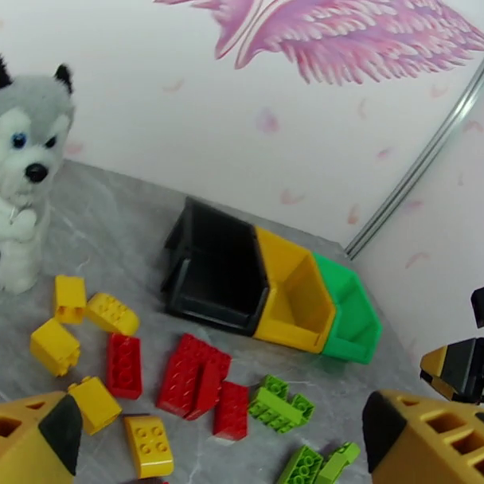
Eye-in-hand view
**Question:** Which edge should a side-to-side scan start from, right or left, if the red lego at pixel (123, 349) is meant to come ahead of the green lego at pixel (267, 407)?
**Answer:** left

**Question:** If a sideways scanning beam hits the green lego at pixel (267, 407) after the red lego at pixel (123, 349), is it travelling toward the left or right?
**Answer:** right

